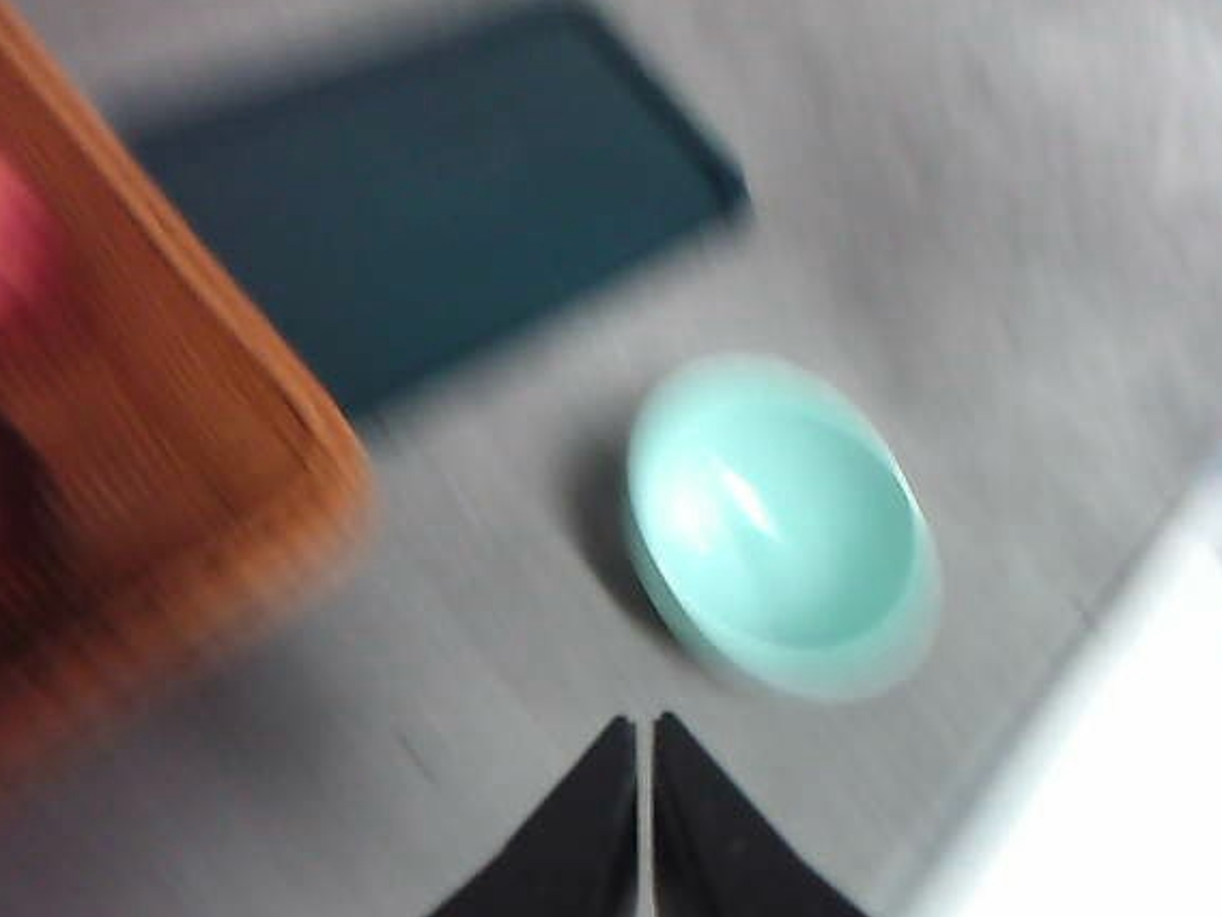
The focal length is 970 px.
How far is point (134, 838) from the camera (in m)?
0.30
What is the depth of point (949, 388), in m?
0.51
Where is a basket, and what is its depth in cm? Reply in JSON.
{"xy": [136, 468], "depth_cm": 34.3}
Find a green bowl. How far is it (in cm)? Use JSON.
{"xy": [786, 528], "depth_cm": 42.9}
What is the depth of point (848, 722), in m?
0.40
